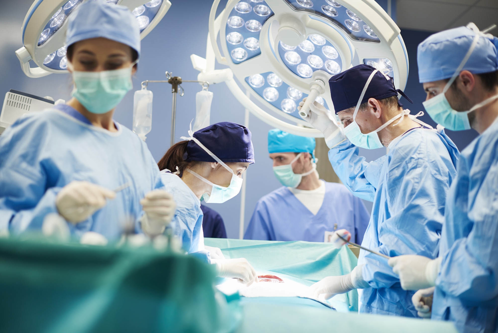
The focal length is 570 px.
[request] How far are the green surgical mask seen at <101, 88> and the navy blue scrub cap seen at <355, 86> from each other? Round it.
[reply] Approx. 0.9 m
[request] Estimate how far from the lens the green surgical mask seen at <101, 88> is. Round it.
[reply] Approx. 1.3 m
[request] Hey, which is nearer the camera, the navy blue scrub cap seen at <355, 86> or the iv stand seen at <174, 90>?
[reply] The navy blue scrub cap
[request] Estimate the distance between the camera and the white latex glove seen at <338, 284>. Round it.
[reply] Approx. 1.8 m
